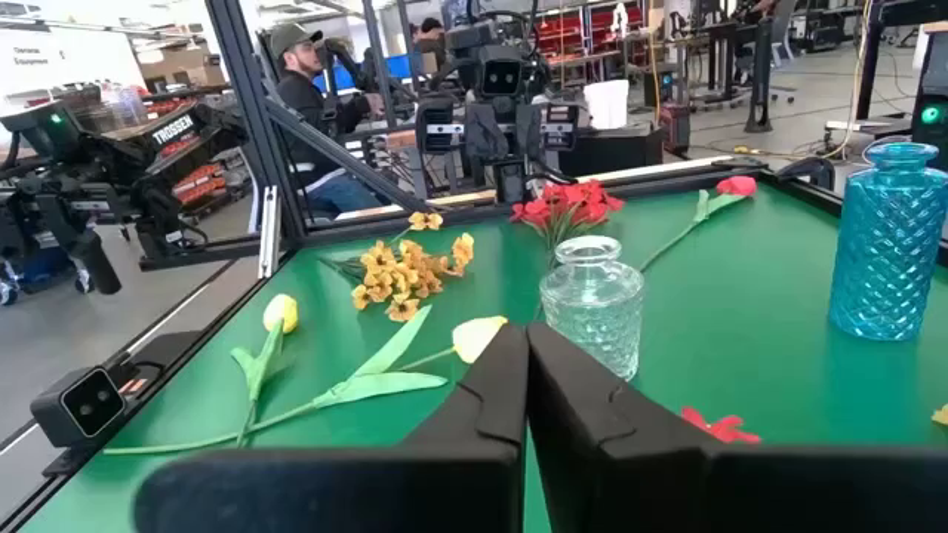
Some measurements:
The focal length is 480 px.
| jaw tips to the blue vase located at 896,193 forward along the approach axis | 7.9 inches |
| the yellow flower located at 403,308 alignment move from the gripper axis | Left 3.3 inches, down 6.3 inches |
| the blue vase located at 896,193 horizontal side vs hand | Right |
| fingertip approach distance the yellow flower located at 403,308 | 14.0 inches |
